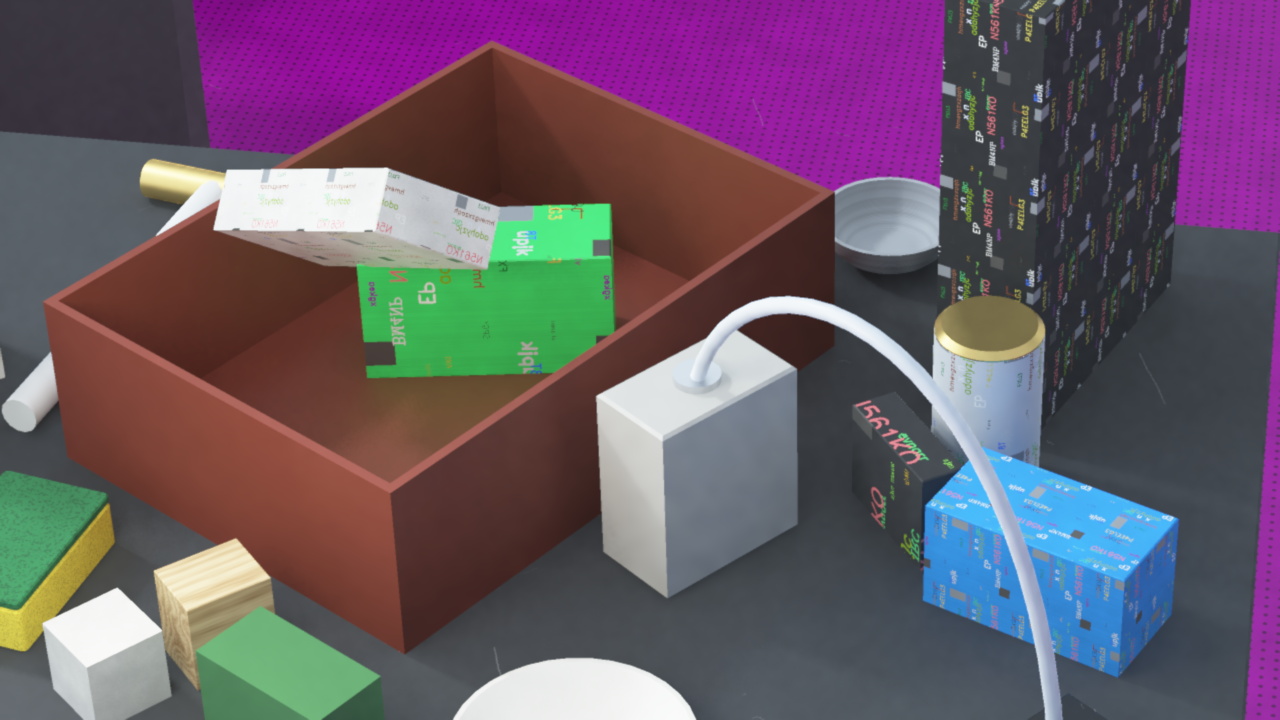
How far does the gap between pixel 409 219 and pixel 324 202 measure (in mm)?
62

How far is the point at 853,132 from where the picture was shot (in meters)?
3.950

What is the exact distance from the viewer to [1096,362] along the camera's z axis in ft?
7.348

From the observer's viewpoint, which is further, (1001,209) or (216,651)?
(1001,209)

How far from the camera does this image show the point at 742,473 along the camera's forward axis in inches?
81.10

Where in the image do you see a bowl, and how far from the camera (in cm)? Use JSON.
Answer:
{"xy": [887, 224], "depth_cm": 237.5}

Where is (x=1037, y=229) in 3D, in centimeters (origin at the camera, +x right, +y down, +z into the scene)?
(23.8, -7.8, 208.3)

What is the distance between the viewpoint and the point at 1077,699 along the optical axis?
6.387ft

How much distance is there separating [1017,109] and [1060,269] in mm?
136

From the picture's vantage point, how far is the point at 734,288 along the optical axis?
2.155m

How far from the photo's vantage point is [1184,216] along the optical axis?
379.1cm

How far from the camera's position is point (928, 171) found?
3.879m

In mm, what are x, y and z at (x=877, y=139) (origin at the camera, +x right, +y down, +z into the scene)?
(269, -250, 3936)

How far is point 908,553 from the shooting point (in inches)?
82.29

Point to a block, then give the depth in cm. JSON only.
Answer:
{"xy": [208, 599], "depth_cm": 198.4}

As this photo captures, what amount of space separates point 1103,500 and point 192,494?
0.550 meters

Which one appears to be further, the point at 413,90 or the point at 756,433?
the point at 413,90

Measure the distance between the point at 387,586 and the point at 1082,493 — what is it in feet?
1.336
